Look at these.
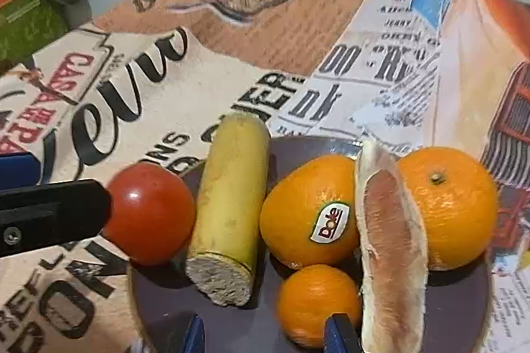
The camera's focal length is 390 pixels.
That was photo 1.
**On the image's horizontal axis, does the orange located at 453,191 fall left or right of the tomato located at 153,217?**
right

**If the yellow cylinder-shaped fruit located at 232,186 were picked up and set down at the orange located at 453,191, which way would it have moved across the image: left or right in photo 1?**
right

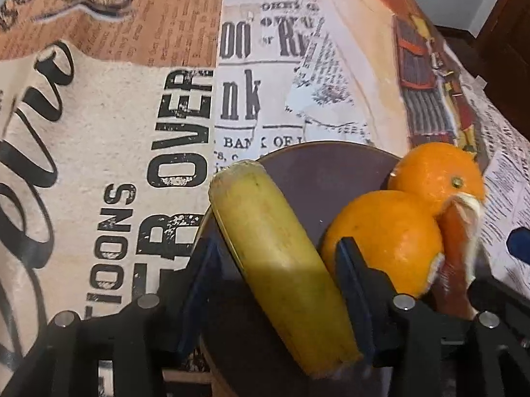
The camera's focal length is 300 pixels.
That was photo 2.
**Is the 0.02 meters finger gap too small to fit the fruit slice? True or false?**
True

